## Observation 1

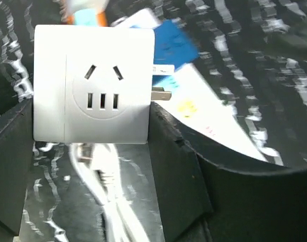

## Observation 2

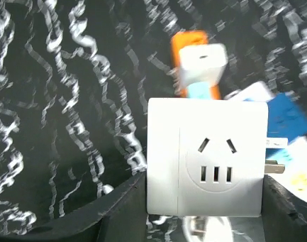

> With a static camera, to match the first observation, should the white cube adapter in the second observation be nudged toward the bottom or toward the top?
Toward the top
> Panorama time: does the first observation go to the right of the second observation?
Yes
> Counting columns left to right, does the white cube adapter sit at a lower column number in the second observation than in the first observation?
No
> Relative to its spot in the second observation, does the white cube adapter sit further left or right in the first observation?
Left
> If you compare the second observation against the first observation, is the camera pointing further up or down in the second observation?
Up
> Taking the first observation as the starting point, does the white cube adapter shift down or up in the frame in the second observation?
Down
